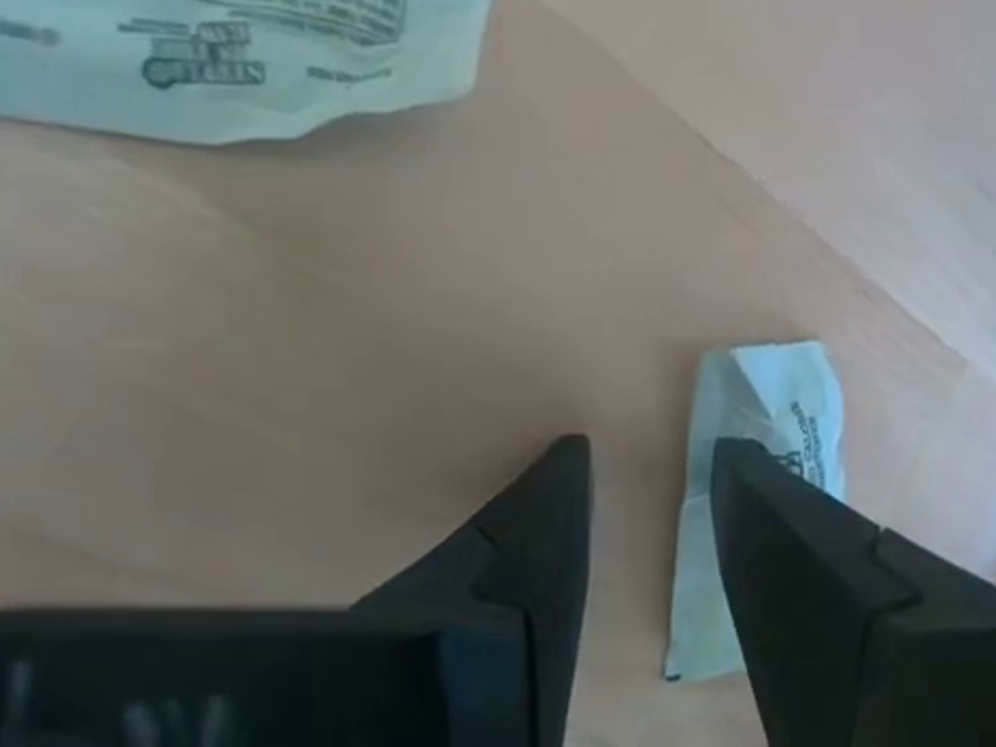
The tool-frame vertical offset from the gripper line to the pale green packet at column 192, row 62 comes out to 60 millimetres up.
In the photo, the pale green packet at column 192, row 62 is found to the left of the gripper.
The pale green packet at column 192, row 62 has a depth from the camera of 75 millimetres.
